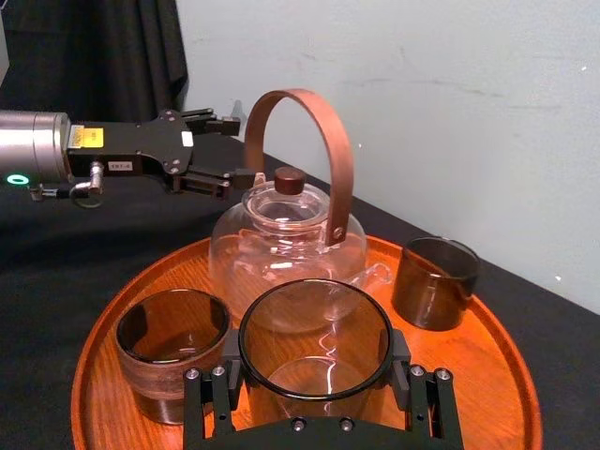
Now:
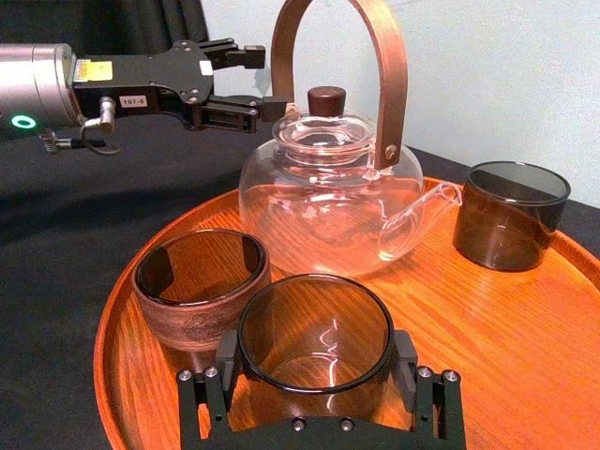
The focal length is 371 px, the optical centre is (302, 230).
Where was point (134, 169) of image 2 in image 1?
[108, 206]
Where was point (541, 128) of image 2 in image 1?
[472, 201]
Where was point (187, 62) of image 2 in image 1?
[171, 132]
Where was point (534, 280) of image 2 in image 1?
[453, 340]
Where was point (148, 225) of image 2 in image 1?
[121, 268]
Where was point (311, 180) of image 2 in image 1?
[272, 250]
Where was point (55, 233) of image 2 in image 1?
[29, 271]
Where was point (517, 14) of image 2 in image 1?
[453, 107]
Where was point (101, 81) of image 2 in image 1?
[93, 147]
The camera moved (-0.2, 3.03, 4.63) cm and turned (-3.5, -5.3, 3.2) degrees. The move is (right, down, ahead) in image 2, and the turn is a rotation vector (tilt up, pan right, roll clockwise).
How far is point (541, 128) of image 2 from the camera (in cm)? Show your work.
Same point in image 1: (472, 201)
Lens distortion: small
With the camera's turn undone = (472, 201) rotated by (3.5, 5.3, -3.2) degrees = (514, 165)
Disparity in y = 165 - 128 = 37 px
Pixels from centre = 165 - 230 = -65 px
Depth = (focal length * move down - pixels from centre * move ahead) / disparity = (371 * 3.03 - (-65) * 4.63) / 37 = (1124.13 - (-300.95)) / 37 = 1425.08 / 37 = 38.5 cm
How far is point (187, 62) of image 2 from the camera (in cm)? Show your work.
Same point in image 1: (171, 132)
Lens distortion: small
With the camera's turn undone = (171, 132) rotated by (3.5, 5.3, -3.2) degrees = (201, 117)
Disparity in y = 117 - 62 = 55 px
Pixels from centre = 117 - 230 = -113 px
Depth = (focal length * move down - pixels from centre * move ahead) / disparity = (371 * 3.03 - (-113) * 4.63) / 55 = (1124.13 - (-523.19)) / 55 = 1647.32 / 55 = 30.0 cm
